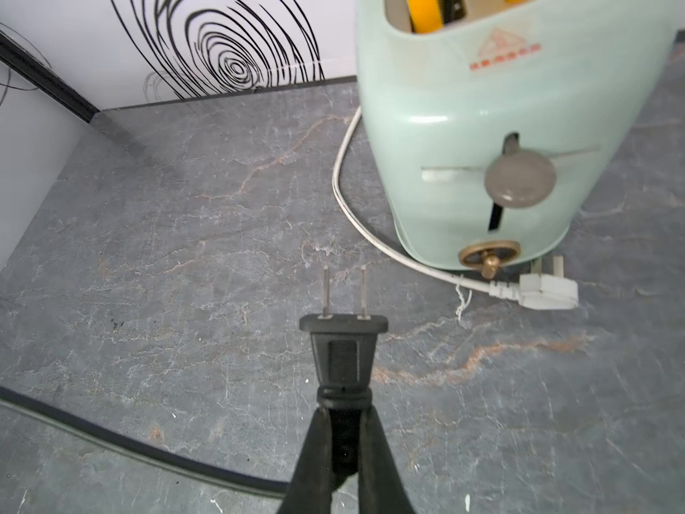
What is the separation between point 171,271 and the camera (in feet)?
1.215

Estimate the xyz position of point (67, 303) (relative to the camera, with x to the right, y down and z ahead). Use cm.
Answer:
(-39.8, 6.3, 41.7)

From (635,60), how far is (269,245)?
302 millimetres

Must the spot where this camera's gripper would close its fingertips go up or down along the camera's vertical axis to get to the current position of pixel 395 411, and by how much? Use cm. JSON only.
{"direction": "down", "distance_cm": 6.5}

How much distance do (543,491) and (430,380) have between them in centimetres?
9.0

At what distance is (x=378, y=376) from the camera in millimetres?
244

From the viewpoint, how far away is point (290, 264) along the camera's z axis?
0.313 m

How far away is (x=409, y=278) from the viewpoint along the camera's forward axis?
0.869 feet

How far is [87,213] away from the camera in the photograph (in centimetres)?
48.2

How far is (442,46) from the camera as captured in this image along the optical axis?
0.125 meters

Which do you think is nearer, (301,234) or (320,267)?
(320,267)

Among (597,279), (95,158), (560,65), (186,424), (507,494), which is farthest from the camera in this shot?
(95,158)

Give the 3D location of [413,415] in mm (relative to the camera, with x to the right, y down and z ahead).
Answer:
(55, 116, 226)

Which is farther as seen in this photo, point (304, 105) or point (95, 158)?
point (95, 158)

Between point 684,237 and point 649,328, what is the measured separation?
7.1 centimetres

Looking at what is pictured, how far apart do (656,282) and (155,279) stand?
497mm

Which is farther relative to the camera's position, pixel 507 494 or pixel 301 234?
pixel 301 234

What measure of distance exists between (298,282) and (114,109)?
599mm

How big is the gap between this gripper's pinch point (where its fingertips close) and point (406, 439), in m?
0.157

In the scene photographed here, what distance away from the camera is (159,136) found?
0.491 meters

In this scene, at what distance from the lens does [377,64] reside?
13.9cm

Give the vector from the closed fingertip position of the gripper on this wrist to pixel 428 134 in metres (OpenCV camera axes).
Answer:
(0.037, -0.101, 0.031)

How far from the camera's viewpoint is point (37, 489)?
12.63 inches

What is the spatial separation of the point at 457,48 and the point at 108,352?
0.455 m

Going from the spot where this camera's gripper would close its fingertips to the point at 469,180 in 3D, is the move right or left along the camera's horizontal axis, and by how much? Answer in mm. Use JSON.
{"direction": "right", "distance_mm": 59}

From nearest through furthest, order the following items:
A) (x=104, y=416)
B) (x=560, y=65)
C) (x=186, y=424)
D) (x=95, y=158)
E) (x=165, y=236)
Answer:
(x=560, y=65), (x=186, y=424), (x=104, y=416), (x=165, y=236), (x=95, y=158)

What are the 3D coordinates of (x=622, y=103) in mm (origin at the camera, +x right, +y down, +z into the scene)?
(105, -54, 107)
